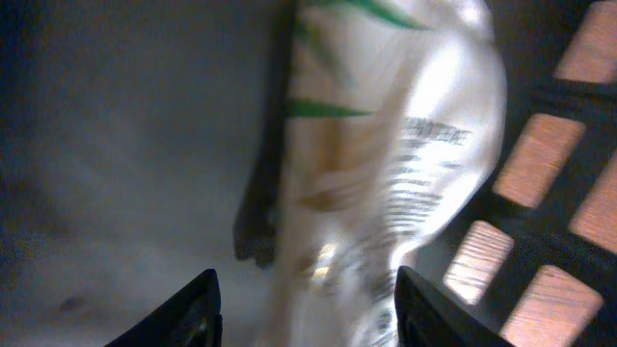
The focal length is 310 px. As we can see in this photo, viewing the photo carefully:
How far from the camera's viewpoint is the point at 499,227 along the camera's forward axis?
17.1 cm

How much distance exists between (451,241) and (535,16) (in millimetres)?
110

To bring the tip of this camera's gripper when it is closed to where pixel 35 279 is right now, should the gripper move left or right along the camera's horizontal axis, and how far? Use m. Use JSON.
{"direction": "left", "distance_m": 0.094}

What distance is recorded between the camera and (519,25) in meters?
0.13

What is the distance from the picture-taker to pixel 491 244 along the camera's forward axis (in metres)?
0.17

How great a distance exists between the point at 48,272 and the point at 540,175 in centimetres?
22.2

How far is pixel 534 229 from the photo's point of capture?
0.18 metres

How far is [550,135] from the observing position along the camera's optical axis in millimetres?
155

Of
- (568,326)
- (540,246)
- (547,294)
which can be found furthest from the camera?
(568,326)

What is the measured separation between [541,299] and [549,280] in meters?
0.02

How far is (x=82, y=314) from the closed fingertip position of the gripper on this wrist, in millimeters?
88

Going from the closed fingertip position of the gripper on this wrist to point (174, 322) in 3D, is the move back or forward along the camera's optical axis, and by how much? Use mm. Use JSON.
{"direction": "back", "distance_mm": 31}

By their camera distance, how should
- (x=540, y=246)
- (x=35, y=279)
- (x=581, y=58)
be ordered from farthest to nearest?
(x=540, y=246), (x=581, y=58), (x=35, y=279)

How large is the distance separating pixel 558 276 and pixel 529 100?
0.422ft

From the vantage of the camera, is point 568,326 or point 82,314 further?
point 568,326

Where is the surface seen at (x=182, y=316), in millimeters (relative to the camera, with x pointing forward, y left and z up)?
(68, 28, -31)

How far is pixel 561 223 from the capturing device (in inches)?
7.12

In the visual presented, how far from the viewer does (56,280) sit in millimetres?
108

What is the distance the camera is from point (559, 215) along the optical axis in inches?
7.01

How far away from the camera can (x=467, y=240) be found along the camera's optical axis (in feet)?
0.56

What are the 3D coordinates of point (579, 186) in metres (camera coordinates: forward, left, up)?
(0.173, -0.151, -0.007)

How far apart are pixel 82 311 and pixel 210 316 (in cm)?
6.5

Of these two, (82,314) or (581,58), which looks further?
(581,58)

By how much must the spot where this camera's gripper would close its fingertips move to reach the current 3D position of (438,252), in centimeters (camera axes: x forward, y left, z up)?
(7.3, -7.0, -0.8)

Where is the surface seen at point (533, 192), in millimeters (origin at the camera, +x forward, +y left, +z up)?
(167, -121, -10)

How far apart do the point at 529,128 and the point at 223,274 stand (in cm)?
15.6

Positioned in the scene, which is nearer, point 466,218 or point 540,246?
point 466,218
